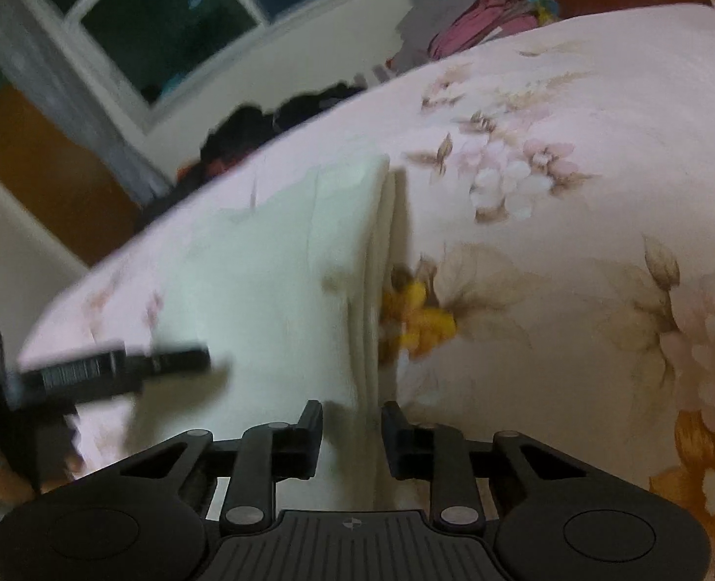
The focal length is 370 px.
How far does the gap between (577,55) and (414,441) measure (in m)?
0.44

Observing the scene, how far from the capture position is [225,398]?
0.17 m

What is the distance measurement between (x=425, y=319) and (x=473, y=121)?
209 mm

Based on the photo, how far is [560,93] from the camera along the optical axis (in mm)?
264

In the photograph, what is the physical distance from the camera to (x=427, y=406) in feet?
0.53

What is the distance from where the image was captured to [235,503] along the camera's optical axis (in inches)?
2.25

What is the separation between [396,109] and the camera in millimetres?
382

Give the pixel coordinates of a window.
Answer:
(157, 37)

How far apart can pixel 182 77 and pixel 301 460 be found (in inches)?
85.08

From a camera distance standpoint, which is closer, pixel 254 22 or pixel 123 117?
pixel 254 22

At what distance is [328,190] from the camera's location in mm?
230

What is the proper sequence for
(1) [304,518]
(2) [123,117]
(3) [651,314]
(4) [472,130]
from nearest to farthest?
(1) [304,518], (3) [651,314], (4) [472,130], (2) [123,117]

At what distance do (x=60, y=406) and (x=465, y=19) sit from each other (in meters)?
1.38

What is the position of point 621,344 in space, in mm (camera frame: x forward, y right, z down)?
(131, 118, 21)

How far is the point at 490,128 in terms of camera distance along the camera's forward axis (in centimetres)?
27.7

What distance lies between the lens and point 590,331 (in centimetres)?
14.3

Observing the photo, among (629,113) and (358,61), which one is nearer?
(629,113)

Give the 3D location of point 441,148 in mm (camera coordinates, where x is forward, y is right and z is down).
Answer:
(296, 73, -125)
